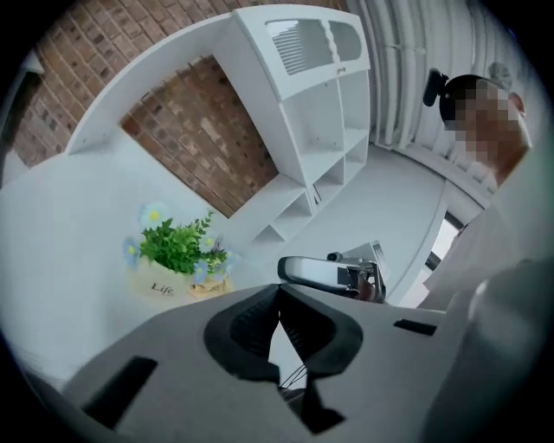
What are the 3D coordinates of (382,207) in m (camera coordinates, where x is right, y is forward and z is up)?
(0.893, 0.947, 0.113)

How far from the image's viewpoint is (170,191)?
1.535 feet

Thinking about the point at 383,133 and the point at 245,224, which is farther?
the point at 383,133

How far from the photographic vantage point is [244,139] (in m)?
0.61

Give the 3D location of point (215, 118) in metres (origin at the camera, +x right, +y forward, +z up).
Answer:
(-0.286, 0.472, 0.462)

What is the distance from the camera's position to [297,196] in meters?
0.65

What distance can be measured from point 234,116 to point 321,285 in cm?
73.2

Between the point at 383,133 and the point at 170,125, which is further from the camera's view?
the point at 383,133

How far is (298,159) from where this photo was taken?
50.9cm

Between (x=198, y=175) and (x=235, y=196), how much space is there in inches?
10.12

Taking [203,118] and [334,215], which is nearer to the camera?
[203,118]

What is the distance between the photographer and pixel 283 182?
2.389 ft

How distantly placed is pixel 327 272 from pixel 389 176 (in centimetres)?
148.0

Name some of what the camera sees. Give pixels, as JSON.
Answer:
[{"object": "pot", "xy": [163, 279]}]

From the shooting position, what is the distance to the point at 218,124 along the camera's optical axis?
0.49m

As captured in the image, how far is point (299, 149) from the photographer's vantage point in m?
0.77

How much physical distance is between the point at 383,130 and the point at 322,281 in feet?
6.38

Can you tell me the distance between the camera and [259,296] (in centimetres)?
8.2
